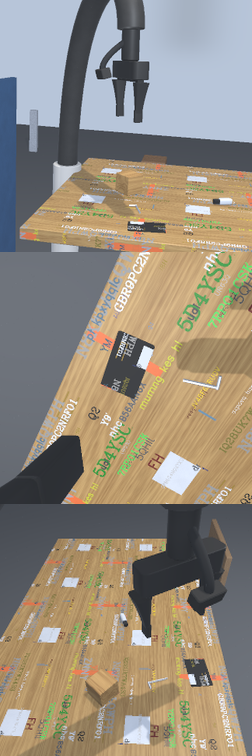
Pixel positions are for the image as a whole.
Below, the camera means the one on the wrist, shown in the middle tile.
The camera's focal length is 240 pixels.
(1) depth of the hex key at (x=204, y=384)
Solution: 0.315m
(2) What's the depth to the surface at (x=130, y=452)?
Solution: 0.387m
(3) Of the card at (x=127, y=364) and the surface at (x=3, y=376), which lies nearer to the camera?
Solution: The card at (x=127, y=364)
(4) Give me the depth of the surface at (x=241, y=462).
Solution: 0.333m
